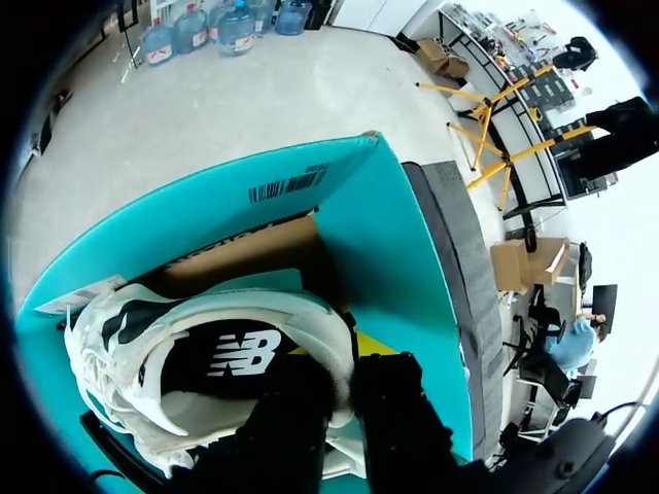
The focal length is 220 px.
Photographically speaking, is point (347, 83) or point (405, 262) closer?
point (405, 262)

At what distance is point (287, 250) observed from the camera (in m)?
0.217

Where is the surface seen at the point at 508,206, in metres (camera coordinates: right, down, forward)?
(1.720, -0.496, 1.766)

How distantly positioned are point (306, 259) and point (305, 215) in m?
0.046

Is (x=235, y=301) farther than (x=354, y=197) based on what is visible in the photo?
No

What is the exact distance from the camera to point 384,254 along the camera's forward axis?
0.431ft

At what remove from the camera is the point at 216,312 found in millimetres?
80

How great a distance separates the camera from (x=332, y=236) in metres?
0.198

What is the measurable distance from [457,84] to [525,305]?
2.751 m

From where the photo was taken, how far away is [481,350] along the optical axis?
32.8cm

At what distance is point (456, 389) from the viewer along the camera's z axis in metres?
0.106

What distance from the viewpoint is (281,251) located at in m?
0.214

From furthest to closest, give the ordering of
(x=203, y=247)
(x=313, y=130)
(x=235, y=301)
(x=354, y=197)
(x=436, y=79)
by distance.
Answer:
(x=436, y=79) > (x=313, y=130) > (x=203, y=247) > (x=354, y=197) > (x=235, y=301)

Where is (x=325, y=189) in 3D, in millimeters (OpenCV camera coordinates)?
(-13, -44, 144)

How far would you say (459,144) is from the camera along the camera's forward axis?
1553 mm

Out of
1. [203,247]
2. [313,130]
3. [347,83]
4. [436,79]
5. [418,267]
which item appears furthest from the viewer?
[436,79]

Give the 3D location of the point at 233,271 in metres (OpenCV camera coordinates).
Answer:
(-0.111, 0.018, 0.195)

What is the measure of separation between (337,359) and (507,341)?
2.333m

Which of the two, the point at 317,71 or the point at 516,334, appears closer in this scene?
the point at 317,71

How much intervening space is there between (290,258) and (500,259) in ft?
5.982

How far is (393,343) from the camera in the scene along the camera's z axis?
164 mm

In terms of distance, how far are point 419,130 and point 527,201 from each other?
1.627 m

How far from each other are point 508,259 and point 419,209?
5.961ft
